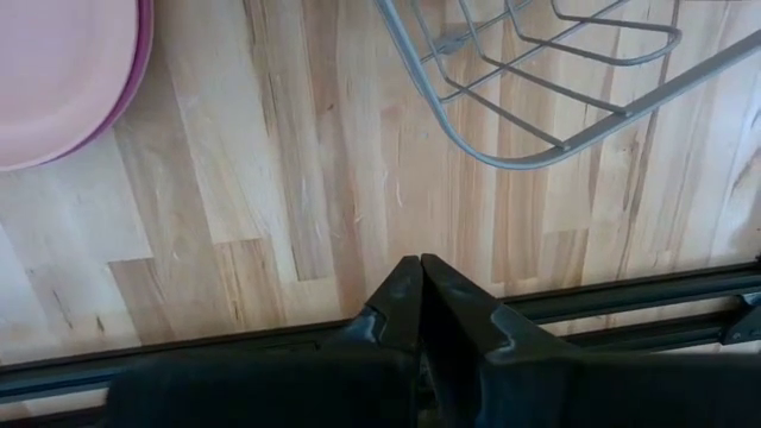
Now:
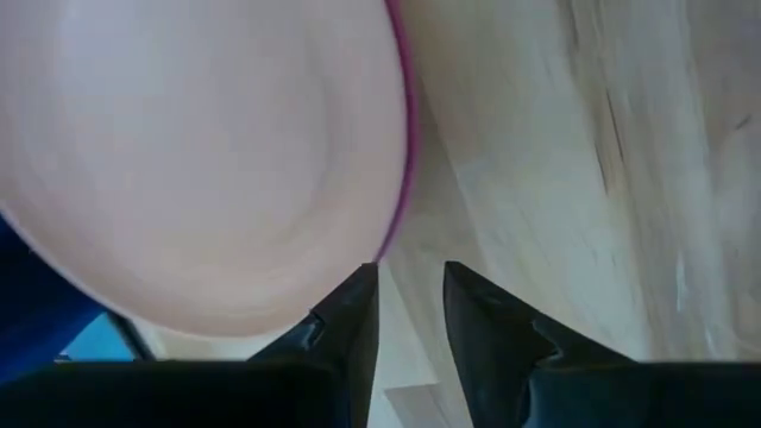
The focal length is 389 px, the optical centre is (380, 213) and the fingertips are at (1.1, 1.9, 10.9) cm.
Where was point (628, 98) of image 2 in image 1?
[280, 79]
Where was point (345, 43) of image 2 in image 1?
out of view
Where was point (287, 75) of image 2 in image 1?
out of view
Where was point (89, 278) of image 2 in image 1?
out of view
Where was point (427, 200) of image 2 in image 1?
[156, 113]
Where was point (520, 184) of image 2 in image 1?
[219, 118]
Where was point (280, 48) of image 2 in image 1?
out of view
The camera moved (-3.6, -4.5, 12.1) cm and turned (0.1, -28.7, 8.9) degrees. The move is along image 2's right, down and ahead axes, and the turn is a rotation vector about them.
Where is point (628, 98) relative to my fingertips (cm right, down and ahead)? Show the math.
Match in image 1: (280, 79)
Lens distortion: small
With the camera's turn undone = (280, 79) rotated by (-0.1, 28.7, -8.9) degrees = (459, 83)
Disparity in x = 459 - 628 = -169 px
Pixels from centre = 459 - 380 = 79 px
Depth = (focal length · move right - pixels from centre · move ahead) / disparity = (389 · (-3.6) - 79 · 12.1) / (-169) = (-1400.4 - 955.9) / (-169) = -2356.3 / (-169) = 13.9 cm
Right of the camera ≈ 9.0 cm
Down from the camera ≈ -4.2 cm
Offset = (right, down, depth) - fingertips = (9.0, -4.2, 13.9) - (1.1, 1.9, 10.9) = (7.9, -6.1, 3.0) cm
Between the fingers? no
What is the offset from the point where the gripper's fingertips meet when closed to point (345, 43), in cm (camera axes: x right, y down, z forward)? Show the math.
Match in image 1: out of view, so can't triangulate
Estimated depth ≈ 14.4 cm
Right of the camera = (x - centre x) · depth / focal length = (345 - 380) · 14.4 / 389 = -1.3 cm
Down from the camera = (y - centre y) · depth / focal length = (43 - 213) · 14.4 / 389 = -6.3 cm
Offset = (right, down, depth) - fingertips = (-1.3, -6.3, 14.4) - (1.1, 1.9, 10.9) = (-2.4, -8.2, 3.5) cm
Between the fingers? no
